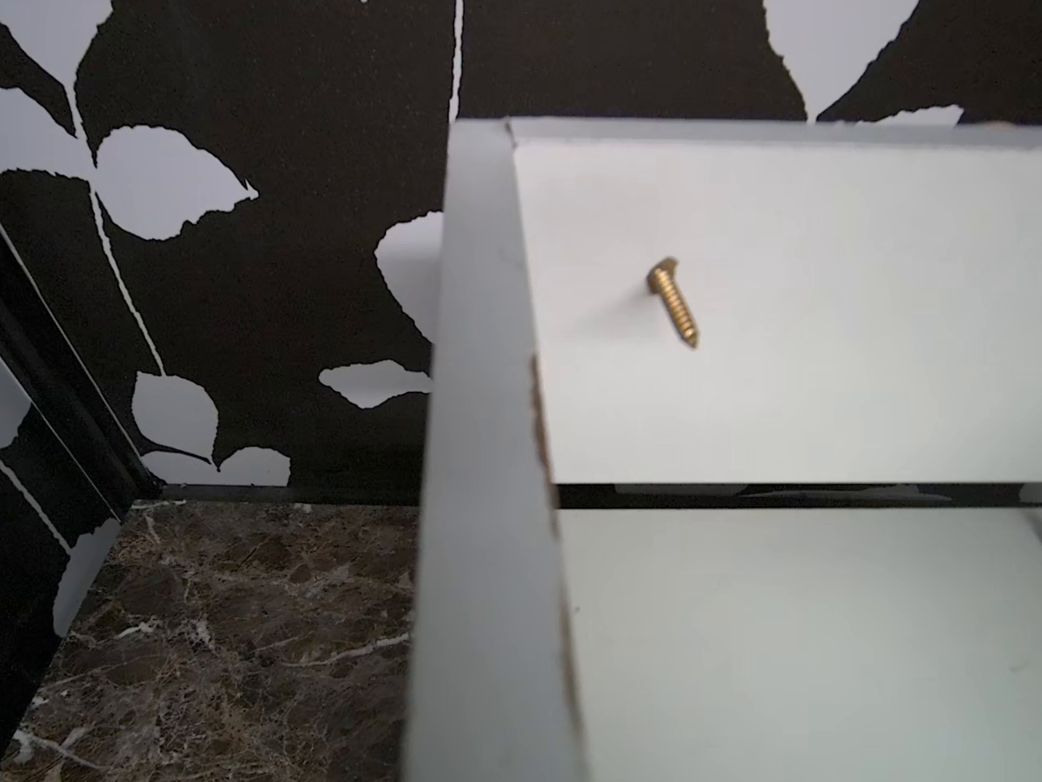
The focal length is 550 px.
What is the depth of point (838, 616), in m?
0.147
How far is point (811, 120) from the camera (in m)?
0.305
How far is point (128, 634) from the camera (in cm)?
41.3
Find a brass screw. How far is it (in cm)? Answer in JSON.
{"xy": [673, 302], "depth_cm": 10.5}
